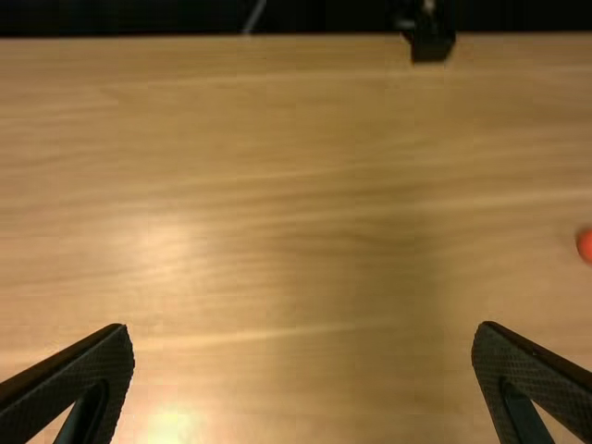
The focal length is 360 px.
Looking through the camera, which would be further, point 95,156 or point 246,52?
point 246,52

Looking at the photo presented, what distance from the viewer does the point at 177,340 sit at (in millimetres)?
312

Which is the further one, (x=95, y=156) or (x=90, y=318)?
(x=95, y=156)

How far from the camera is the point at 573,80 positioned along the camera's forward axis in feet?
1.496

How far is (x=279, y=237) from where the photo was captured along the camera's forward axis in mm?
353

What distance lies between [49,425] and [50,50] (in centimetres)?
48.7

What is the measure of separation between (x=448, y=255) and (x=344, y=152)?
151 mm

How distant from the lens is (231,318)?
322mm

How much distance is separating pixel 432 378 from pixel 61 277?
1.128ft

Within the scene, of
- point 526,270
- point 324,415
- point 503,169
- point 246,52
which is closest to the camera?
point 324,415

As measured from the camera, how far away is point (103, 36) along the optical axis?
46.1cm

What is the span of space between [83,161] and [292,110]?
225 millimetres

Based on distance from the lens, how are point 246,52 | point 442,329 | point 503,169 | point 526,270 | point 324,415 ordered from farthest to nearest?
point 246,52, point 503,169, point 526,270, point 442,329, point 324,415

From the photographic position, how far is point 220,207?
1.177ft

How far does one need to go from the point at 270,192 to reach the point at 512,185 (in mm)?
265

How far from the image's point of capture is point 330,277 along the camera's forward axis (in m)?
0.343

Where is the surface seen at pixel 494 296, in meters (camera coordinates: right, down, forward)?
(0.189, 0.074, 0.347)

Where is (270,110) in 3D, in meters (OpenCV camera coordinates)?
(-0.032, -0.123, 0.404)

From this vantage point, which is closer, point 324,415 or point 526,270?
point 324,415

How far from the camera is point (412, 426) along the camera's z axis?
302mm

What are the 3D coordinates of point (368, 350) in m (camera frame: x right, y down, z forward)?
(0.062, 0.116, 0.322)

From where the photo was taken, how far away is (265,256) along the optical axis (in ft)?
1.131

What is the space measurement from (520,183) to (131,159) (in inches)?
16.41
